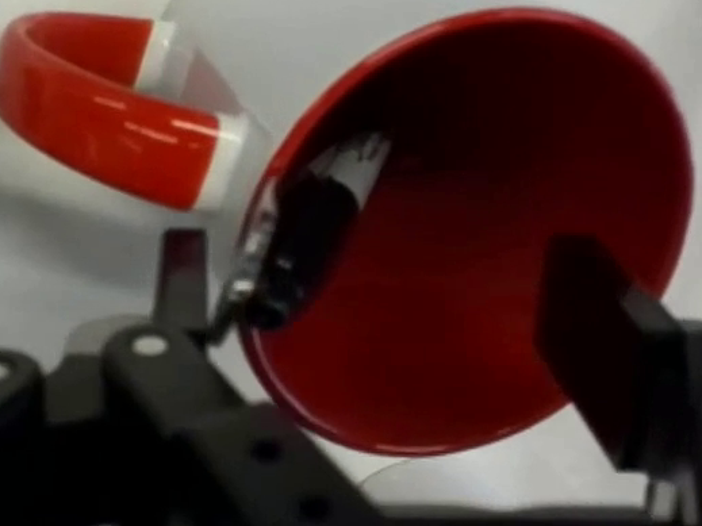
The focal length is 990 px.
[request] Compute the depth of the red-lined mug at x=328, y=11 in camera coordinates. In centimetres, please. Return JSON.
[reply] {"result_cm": 18.8}
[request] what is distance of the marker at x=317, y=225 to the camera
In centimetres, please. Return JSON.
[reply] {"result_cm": 17.9}
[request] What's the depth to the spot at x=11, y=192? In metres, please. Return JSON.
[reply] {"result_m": 0.257}
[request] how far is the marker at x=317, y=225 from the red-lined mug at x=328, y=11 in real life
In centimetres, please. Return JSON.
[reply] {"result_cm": 4.2}
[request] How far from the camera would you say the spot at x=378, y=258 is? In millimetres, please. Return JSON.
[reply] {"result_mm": 234}
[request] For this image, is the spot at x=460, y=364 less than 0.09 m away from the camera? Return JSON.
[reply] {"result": false}
